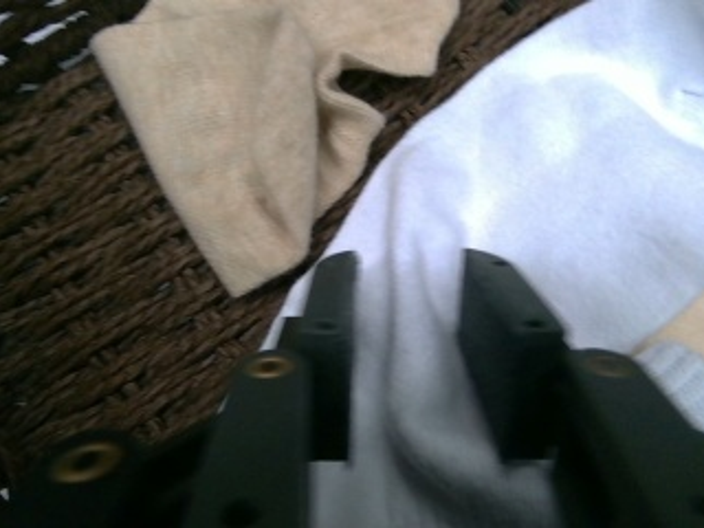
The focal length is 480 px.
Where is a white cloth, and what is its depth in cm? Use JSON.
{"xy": [617, 163], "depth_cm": 9.8}
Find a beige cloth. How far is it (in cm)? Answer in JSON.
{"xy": [223, 69], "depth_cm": 12.9}
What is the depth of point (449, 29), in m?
0.141
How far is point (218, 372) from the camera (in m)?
0.128
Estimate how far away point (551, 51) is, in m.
0.116
